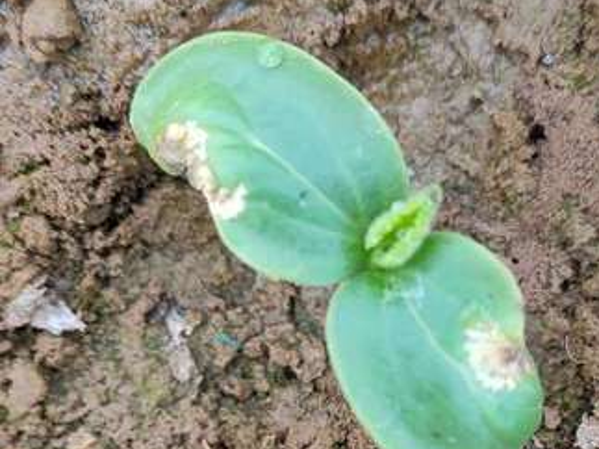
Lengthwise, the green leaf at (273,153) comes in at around 0.04 meters.
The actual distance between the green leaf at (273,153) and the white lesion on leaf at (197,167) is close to 0.01 meters.
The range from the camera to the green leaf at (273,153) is 0.15 meters.
